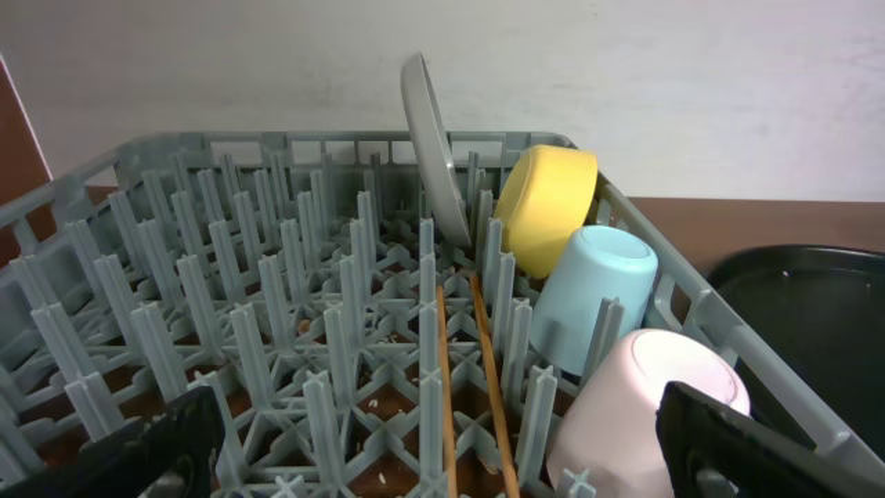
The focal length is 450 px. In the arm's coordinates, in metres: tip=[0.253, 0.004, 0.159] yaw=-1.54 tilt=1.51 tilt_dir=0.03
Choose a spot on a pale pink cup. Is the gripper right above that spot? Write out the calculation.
Pale pink cup: pixel (606, 444)
Spot straight below the gripper: below the image
Offset right in the image ≈ 0.074 m
Offset up in the image ≈ 0.064 m
Image right, in the arm's axes = (cos(yaw), sin(yaw)) = (cos(-1.54), sin(-1.54)) = (0.031, -1.000)
Image up, in the arm's axes = (-sin(yaw), cos(yaw)) = (1.000, 0.031)
Move = offset right × image right + offset up × image up = 0.074 × (0.031, -1.000) + 0.064 × (1.000, 0.031) = (0.066, -0.072) m
New position = tip + move = (0.253, 0.004) + (0.066, -0.072) = (0.319, -0.068) m
Distance to move = √(0.066² + (-0.072)²) = 0.098 m
Lined up (within 0.02 m)? 0.098 ≥ 0.02, so no
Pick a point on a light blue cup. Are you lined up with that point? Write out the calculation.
Light blue cup: pixel (606, 267)
Spot straight below the gripper: below the image
Offset right in the image ≈ 0.100 m
Offset up in the image ≈ 0.168 m
Image right, in the arm's axes = (cos(yaw), sin(yaw)) = (cos(-1.54), sin(-1.54)) = (0.031, -1.000)
Image up, in the arm's axes = (-sin(yaw), cos(yaw)) = (1.000, 0.031)
Move = offset right × image right + offset up × image up = 0.100 × (0.031, -1.000) + 0.168 × (1.000, 0.031) = (0.171, -0.095) m
New position = tip + move = (0.253, 0.004) + (0.171, -0.095) = (0.424, -0.091) m
Distance to move = √(0.171² + (-0.095)²) = 0.196 m
Lined up (within 0.02 m)? 0.196 ≥ 0.02, so no
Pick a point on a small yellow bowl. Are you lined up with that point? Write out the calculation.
Small yellow bowl: pixel (545, 199)
Spot straight below the gripper: below the image
Offset right in the image ≈ 0.077 m
Offset up in the image ≈ 0.251 m
Image right, in the arm's axes = (cos(yaw), sin(yaw)) = (cos(-1.54), sin(-1.54)) = (0.031, -1.000)
Image up, in the arm's axes = (-sin(yaw), cos(yaw)) = (1.000, 0.031)
Move = offset right × image right + offset up × image up = 0.077 × (0.031, -1.000) + 0.251 × (1.000, 0.031) = (0.253, -0.069) m
New position = tip + move = (0.253, 0.004) + (0.253, -0.069) = (0.506, -0.065) m
Distance to move = √(0.253² + (-0.069)²) = 0.262 m
Lined up (within 0.02 m)? 0.262 ≥ 0.02, so no
